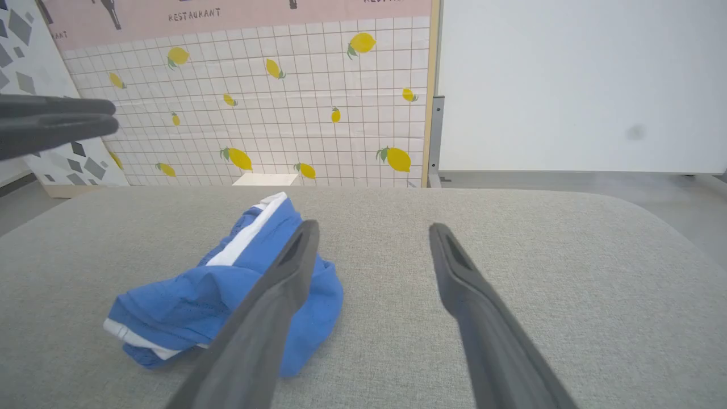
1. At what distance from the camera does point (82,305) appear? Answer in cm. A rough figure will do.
29
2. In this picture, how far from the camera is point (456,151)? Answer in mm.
1109
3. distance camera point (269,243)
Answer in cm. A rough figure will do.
24
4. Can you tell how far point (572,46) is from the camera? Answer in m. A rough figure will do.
0.87
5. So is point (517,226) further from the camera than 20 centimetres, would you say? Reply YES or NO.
YES
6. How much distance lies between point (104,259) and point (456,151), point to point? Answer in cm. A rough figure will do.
107
